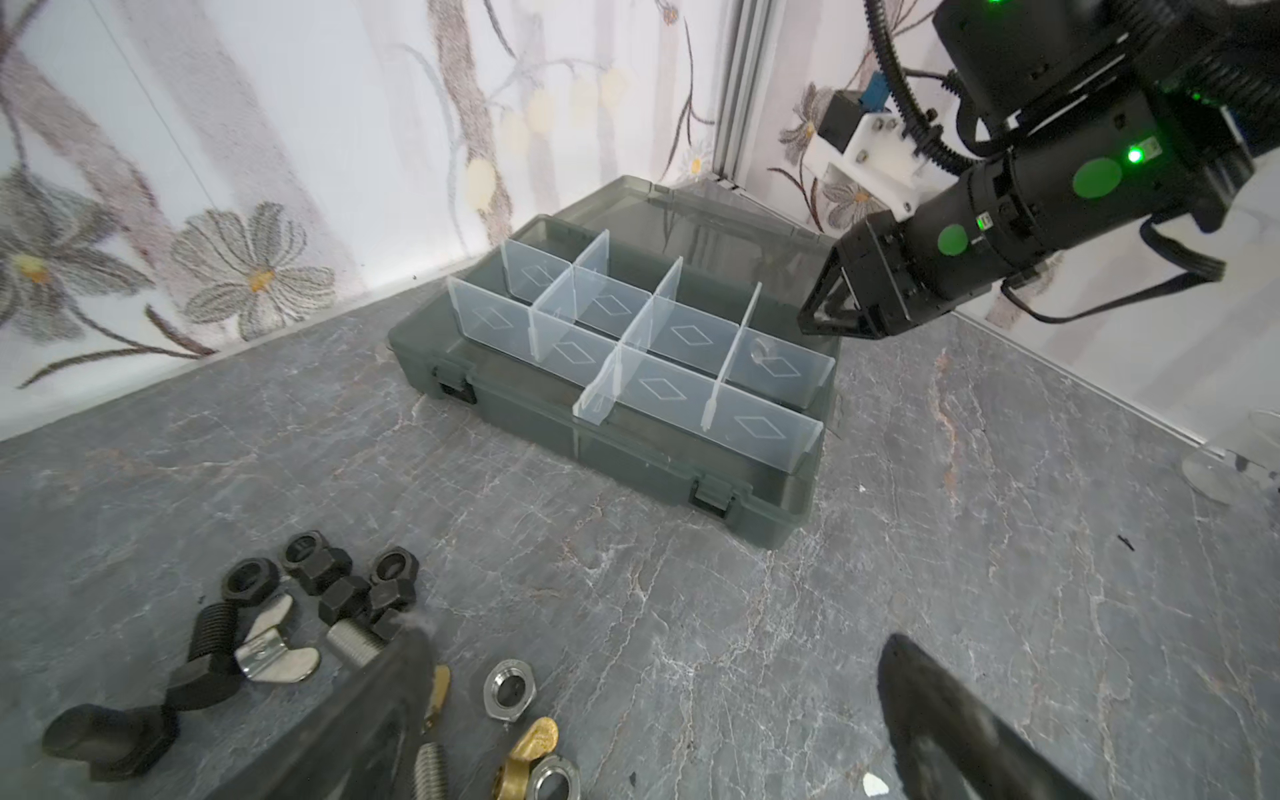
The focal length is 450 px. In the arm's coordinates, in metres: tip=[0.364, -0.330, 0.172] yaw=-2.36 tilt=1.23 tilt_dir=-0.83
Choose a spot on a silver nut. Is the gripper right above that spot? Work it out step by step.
Silver nut: pixel (511, 688)
Spot straight below the gripper: (617, 763)
Error right in the picture ≈ -0.054 m
Error up in the picture ≈ 0.028 m
Picture right, in the arm's axes = (cos(yaw), sin(yaw)) = (cos(-2.36), sin(-2.36)) = (-0.710, -0.704)
Picture up, in the arm's axes = (-sin(yaw), cos(yaw)) = (0.704, -0.710)
Move = error right × picture right + error up × picture up = -0.054 × (-0.710, -0.704) + 0.028 × (0.704, -0.710) = (0.058, 0.018) m
Target = tip + move = (0.364, -0.330) + (0.058, 0.018) = (0.422, -0.312) m
Length of the move = √(0.058² + 0.018²) = 0.061 m
Lined up (within 0.02 m)? 0.061 ≥ 0.02, so no
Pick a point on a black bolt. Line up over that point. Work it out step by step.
Black bolt: pixel (208, 645)
Spot straight below the gripper: (617, 763)
Error right in the picture ≈ -0.195 m
Error up in the picture ≈ 0.040 m
Picture right, in the arm's axes = (cos(yaw), sin(yaw)) = (cos(-2.36), sin(-2.36)) = (-0.710, -0.704)
Picture up, in the arm's axes = (-sin(yaw), cos(yaw)) = (0.704, -0.710)
Move = error right × picture right + error up × picture up = -0.195 × (-0.710, -0.704) + 0.040 × (0.704, -0.710) = (0.167, 0.109) m
Target = tip + move = (0.364, -0.330) + (0.167, 0.109) = (0.531, -0.221) m
Length of the move = √(0.167² + 0.109²) = 0.199 m
Already lined up (within 0.02 m)? 0.199 ≥ 0.02, so no
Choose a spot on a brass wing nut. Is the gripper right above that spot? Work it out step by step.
Brass wing nut: pixel (535, 745)
Spot straight below the gripper: (617, 763)
Error right in the picture ≈ -0.037 m
Error up in the picture ≈ 0.005 m
Picture right, in the arm's axes = (cos(yaw), sin(yaw)) = (cos(-2.36), sin(-2.36)) = (-0.710, -0.704)
Picture up, in the arm's axes = (-sin(yaw), cos(yaw)) = (0.704, -0.710)
Move = error right × picture right + error up × picture up = -0.037 × (-0.710, -0.704) + 0.005 × (0.704, -0.710) = (0.030, 0.022) m
Target = tip + move = (0.364, -0.330) + (0.030, 0.022) = (0.394, -0.308) m
Length of the move = √(0.030² + 0.022²) = 0.037 m
Lined up (within 0.02 m)? 0.037 ≥ 0.02, so no
